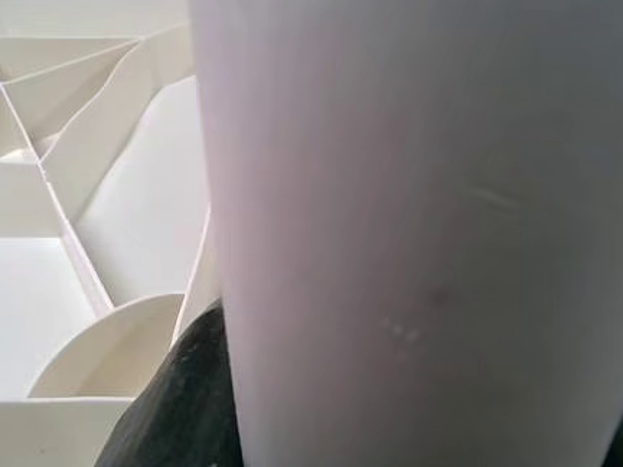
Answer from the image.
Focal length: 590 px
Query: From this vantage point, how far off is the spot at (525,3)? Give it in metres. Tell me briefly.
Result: Depth: 0.041 metres.
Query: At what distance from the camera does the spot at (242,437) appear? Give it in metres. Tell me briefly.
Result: Looks like 0.059 metres.
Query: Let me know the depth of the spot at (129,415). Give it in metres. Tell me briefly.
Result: Maybe 0.064 metres.
